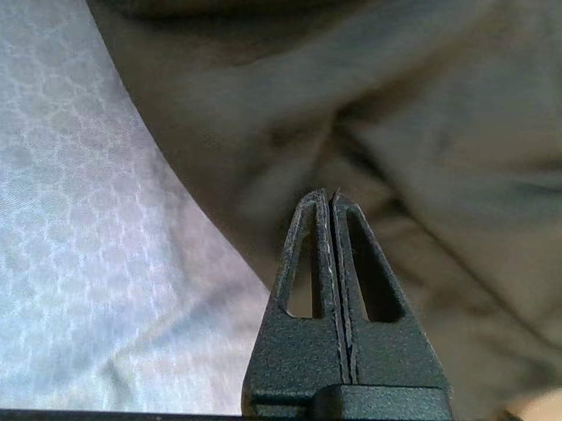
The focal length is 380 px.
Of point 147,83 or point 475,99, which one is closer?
point 147,83

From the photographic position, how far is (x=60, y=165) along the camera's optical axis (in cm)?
10.9

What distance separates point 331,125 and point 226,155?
36 millimetres

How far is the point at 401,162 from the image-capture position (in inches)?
5.48

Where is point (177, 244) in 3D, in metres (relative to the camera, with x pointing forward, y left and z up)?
(0.128, 0.035, -0.011)

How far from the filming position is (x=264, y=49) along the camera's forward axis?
0.12m

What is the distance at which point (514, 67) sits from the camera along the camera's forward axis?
0.477 ft

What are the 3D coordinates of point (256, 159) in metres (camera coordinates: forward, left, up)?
(0.122, 0.008, 0.016)

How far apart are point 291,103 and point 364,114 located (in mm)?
28

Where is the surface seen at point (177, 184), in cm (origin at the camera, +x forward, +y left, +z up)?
(12.1, 3.3, 0.8)

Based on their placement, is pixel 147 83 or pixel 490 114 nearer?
pixel 147 83

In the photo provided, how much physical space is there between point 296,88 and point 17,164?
0.08 metres

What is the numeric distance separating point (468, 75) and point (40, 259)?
0.524 feet

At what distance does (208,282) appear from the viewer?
137 mm

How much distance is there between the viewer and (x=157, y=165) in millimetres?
117

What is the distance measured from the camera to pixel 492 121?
0.15 meters

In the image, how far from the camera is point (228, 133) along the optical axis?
0.383ft

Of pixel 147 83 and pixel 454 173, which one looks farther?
pixel 454 173

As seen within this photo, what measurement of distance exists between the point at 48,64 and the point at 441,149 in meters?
0.13

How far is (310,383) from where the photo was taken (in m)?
0.07
